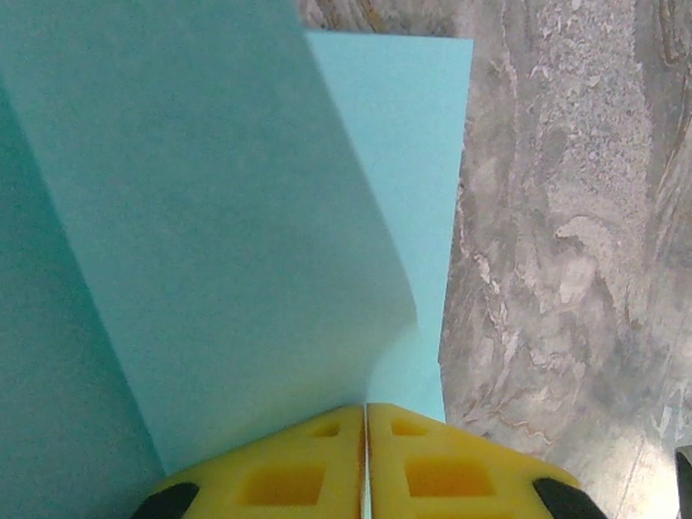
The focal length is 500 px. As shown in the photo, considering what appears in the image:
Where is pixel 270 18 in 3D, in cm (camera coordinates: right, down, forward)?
(-0.9, -3.0, 6.0)

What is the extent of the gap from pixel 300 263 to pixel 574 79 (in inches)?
3.44

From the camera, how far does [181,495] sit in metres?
0.06

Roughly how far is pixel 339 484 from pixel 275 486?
0.044 feet

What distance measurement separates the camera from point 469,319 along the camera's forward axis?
113mm

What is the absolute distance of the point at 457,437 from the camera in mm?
75

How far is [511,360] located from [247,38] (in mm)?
109

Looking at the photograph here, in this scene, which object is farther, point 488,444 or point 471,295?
point 471,295

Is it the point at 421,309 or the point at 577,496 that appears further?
the point at 421,309

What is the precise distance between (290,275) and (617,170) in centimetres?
12.5

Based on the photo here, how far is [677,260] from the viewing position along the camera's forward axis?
231 mm

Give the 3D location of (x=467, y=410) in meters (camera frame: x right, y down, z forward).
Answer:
(0.030, 0.038, 0.125)

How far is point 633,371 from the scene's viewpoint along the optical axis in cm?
22.8

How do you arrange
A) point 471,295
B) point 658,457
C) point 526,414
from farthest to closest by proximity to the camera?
point 658,457 > point 526,414 > point 471,295

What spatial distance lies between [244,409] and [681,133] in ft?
0.63

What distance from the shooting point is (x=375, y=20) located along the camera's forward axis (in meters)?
0.07

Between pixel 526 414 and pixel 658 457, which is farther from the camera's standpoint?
pixel 658 457

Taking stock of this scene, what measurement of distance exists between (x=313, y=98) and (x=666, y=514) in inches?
21.05

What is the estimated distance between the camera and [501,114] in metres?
0.10

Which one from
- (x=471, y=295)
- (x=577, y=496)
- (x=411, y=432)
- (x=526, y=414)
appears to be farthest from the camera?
(x=526, y=414)

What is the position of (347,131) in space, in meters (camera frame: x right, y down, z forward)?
(0.000, -0.019, 0.072)

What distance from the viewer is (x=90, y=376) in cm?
5.8

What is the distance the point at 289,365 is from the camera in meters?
0.08
